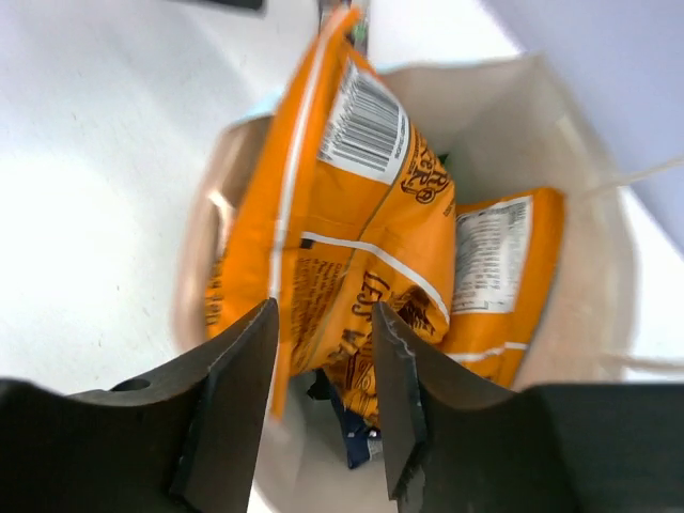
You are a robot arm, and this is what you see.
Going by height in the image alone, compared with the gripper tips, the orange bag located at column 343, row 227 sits higher.
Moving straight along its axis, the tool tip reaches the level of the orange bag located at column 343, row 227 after 1.7in.
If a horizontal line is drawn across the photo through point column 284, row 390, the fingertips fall above it.
